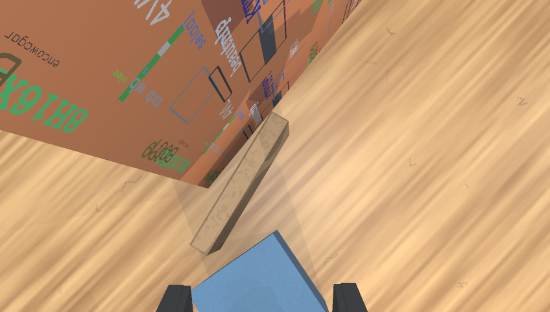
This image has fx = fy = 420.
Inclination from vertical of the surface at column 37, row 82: 0°
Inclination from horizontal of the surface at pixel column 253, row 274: 0°
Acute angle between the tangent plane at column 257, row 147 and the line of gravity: 90°
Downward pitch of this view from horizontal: 82°
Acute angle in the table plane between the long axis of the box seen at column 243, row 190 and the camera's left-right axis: 59°
